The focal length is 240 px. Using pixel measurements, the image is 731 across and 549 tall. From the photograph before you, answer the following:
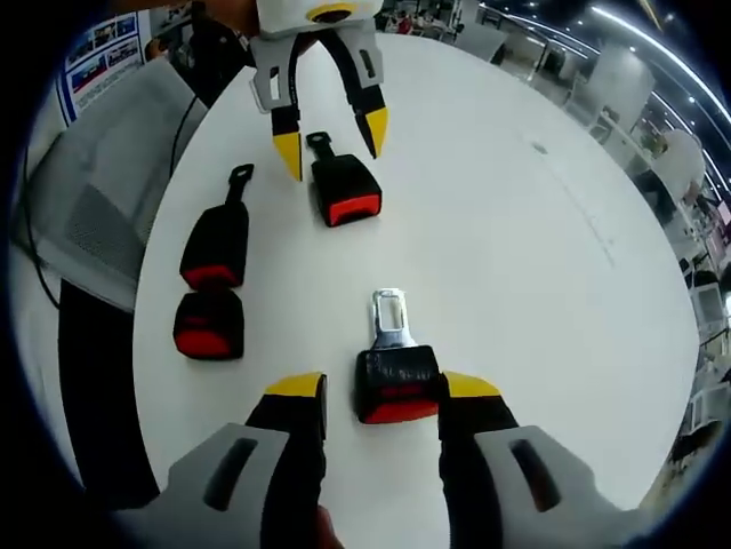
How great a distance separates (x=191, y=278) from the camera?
0.146 metres

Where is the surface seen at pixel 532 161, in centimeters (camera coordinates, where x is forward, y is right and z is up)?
(31.6, 27.5, 19.2)

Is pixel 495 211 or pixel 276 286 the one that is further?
pixel 495 211

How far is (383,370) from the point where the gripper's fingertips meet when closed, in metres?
0.009

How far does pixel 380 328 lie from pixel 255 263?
114 mm

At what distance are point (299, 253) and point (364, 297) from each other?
6.6cm

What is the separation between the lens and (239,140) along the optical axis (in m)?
0.272

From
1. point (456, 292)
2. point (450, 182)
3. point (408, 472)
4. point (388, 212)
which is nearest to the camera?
point (408, 472)

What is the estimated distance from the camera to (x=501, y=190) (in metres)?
0.265

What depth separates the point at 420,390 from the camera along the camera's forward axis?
12.1 cm

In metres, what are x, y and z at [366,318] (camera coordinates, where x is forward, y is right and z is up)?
(0.172, -0.004, -0.032)

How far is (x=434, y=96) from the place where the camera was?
37.6cm

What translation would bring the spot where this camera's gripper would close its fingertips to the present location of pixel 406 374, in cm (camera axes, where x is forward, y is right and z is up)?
(0.1, 1.5, 0.6)

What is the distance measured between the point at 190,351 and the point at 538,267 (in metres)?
0.320

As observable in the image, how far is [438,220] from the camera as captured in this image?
0.737 feet

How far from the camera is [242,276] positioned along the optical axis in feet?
0.563

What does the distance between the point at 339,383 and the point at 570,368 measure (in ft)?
0.697

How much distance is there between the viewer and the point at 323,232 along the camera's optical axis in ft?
0.671

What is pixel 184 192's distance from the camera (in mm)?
219

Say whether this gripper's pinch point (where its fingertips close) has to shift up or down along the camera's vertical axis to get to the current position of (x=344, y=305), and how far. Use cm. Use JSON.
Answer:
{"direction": "up", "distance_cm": 3.9}

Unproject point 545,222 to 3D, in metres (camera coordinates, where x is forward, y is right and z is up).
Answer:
(0.251, 0.225, 0.067)

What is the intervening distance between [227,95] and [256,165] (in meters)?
0.347

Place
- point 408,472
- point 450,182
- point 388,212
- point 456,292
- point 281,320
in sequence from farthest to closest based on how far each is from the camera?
point 450,182 > point 388,212 > point 456,292 > point 281,320 > point 408,472

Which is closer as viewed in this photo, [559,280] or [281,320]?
[281,320]

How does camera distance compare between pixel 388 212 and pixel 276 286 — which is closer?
pixel 276 286

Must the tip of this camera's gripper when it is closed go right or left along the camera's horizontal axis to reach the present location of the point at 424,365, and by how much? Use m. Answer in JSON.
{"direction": "right", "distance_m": 0.026}

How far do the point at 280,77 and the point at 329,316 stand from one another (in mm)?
188
